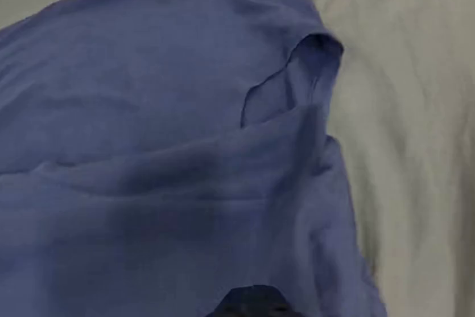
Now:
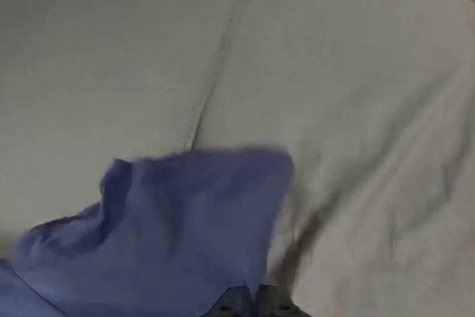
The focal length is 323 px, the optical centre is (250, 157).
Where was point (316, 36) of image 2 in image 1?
out of view
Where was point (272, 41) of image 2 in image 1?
out of view
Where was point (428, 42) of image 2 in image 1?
out of view
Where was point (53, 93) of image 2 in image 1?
out of view
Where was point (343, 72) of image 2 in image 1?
out of view
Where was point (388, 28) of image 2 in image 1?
out of view
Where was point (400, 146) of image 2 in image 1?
out of view
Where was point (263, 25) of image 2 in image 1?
out of view
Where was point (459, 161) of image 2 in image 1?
out of view
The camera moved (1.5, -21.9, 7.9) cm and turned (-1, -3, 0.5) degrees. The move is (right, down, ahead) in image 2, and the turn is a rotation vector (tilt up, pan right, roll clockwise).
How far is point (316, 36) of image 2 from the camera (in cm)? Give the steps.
In image 1: out of view, so can't triangulate
Depth ≈ 33.8 cm
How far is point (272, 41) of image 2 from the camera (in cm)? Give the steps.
In image 1: out of view, so can't triangulate
Depth ≈ 34.1 cm
